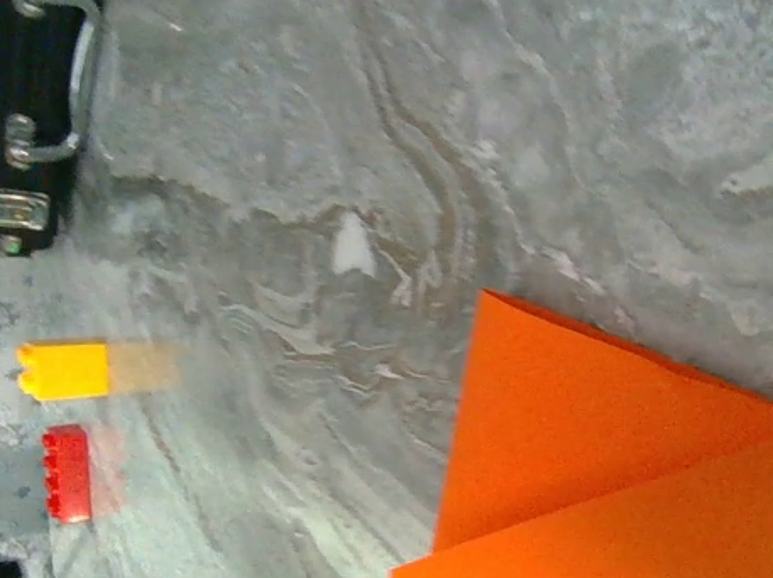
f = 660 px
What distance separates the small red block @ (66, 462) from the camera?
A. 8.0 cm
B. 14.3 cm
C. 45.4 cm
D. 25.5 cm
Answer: C
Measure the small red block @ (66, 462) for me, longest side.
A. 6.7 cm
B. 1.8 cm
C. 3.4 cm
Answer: A
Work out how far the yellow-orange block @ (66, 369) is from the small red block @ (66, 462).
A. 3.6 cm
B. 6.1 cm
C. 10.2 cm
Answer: C
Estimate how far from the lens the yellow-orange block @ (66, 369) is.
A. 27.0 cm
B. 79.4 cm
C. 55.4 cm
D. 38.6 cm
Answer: D
